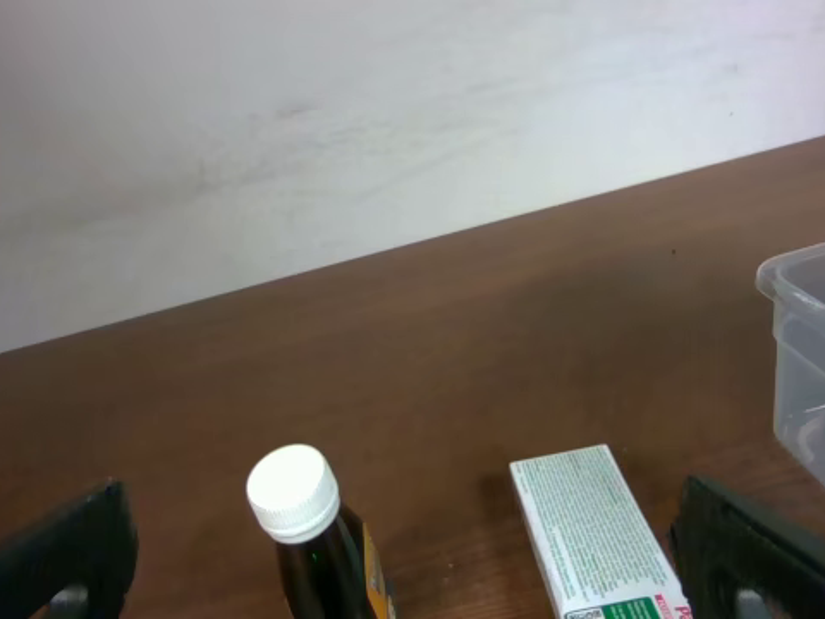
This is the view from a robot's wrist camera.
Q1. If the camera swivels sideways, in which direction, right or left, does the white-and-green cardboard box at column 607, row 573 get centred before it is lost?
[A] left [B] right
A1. [B]

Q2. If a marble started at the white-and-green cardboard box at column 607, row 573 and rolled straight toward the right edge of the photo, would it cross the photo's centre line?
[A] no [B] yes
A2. [A]

